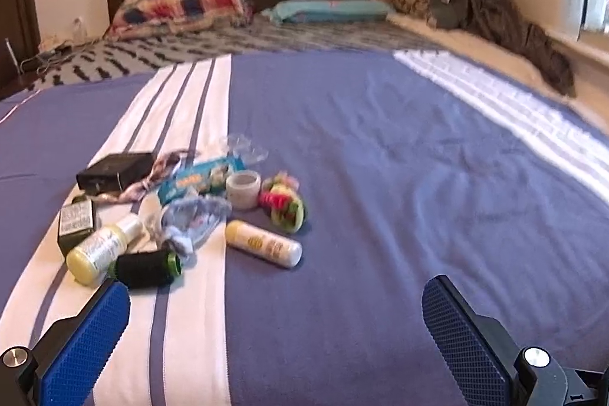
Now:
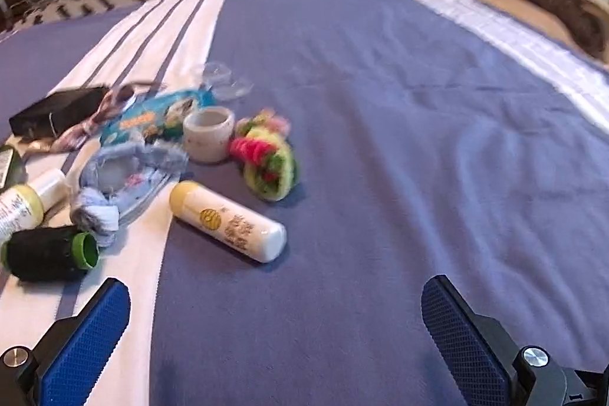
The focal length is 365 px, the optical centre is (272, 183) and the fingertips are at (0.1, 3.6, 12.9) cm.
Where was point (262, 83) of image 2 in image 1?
[274, 150]
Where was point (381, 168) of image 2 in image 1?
[361, 209]
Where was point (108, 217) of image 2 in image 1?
[187, 244]
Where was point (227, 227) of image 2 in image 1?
[267, 246]
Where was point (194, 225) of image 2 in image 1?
[241, 247]
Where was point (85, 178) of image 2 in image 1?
[166, 220]
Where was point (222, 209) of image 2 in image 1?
[262, 236]
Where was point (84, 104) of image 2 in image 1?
[139, 166]
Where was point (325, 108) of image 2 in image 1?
[322, 169]
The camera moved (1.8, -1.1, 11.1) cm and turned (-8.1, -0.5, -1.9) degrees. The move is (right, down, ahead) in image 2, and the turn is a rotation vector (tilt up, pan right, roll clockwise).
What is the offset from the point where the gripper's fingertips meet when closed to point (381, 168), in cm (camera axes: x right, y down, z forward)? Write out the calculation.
Same point in image 1: (361, 209)
Lens distortion: small
With the camera's turn undone = (361, 209) rotated by (8.1, 0.5, 1.9) degrees = (364, 160)
Disparity in x = 364 - 381 = -17 px
Pixels from centre = 364 - 272 = 92 px
Depth = (focal length · move right - pixels from centre · move ahead) / disparity = (365 · 1.8 - 92 · 11.1) / (-17) = (657 - 1021.2) / (-17) = -364.2 / (-17) = 21.4 cm
Right of the camera ≈ 6.6 cm
Down from the camera ≈ -0.9 cm
From the fingertips = (right, down, depth) - fingertips = (6.6, -0.9, 21.4) - (0.1, 3.6, 12.9) = (6.5, -4.5, 8.5) cm
Between the fingers? no
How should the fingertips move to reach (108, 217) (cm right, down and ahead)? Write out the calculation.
Same point in image 1: (187, 244)
Lens distortion: too large to triangulate
Estimated depth ≈ 17.1 cm
Right of the camera ≈ -8.3 cm
Down from the camera ≈ 1.7 cm
From the fingertips = (right, down, depth) - fingertips = (-8.3, 1.7, 17.1) - (0.1, 3.6, 12.9) = (-8.4, -1.9, 4.2) cm
Between the fingers? no
